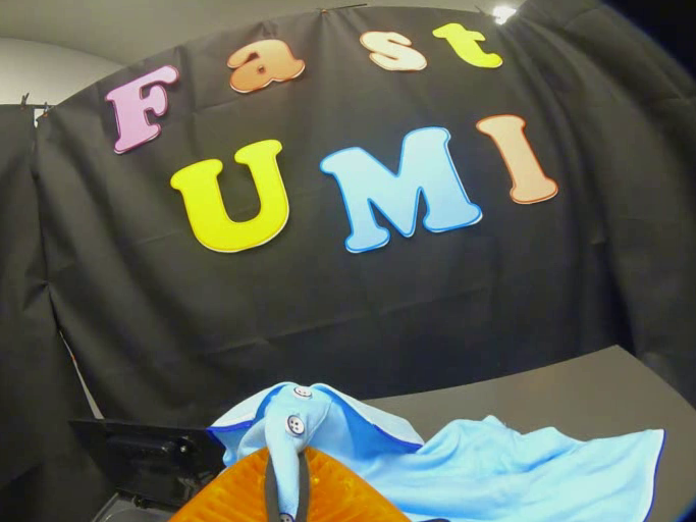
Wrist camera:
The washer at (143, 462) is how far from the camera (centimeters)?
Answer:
32.4 cm
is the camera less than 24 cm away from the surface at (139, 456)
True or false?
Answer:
False
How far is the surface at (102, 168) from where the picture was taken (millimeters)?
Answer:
793 mm
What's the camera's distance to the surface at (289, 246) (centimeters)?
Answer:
85.8 cm
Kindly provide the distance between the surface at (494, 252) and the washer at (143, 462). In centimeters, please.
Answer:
90.9 cm
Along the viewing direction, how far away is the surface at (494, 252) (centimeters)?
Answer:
82.0 cm
